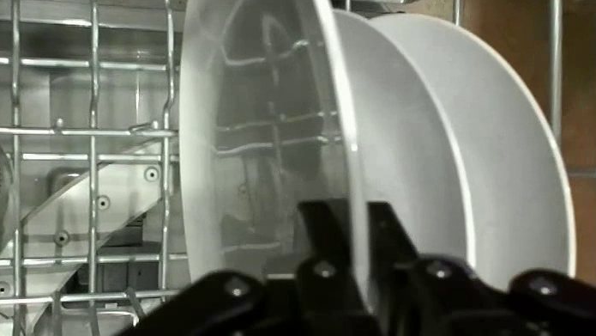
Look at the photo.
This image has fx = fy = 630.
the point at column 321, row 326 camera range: 10.1cm
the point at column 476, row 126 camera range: 24.7cm
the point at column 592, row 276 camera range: 122.3cm
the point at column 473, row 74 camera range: 25.2cm
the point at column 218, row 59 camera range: 25.3cm
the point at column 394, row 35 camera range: 27.9cm
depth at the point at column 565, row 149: 121.1cm
